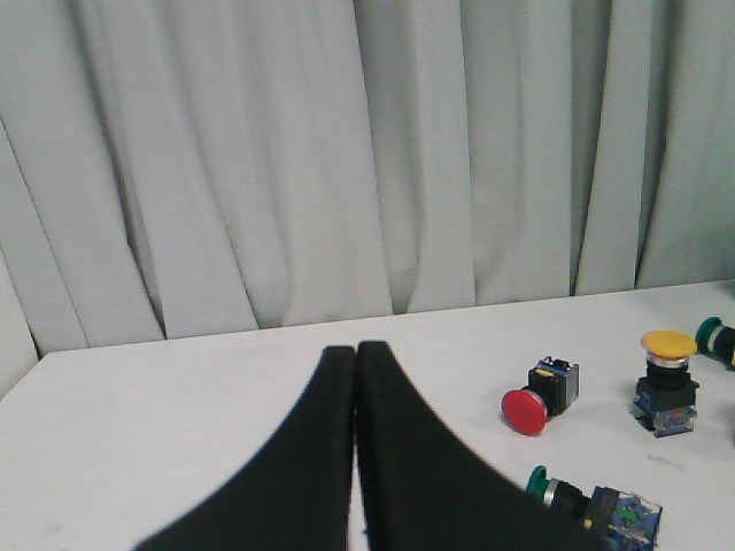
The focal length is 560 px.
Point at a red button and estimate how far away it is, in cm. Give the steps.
Position in the image: (524, 410)
Edges: (503, 412), (546, 412)
Size in the image = 546 - 503 = 43 px
Real size ~ 3.5 cm
Depth = focal length * real size / size in the image = 560 * 3.5 / 43 = 45.6 cm
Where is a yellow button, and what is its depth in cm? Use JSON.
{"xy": [670, 344], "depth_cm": 43.4}
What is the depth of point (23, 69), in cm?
55.5
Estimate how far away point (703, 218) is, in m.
0.663
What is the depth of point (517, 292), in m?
0.690
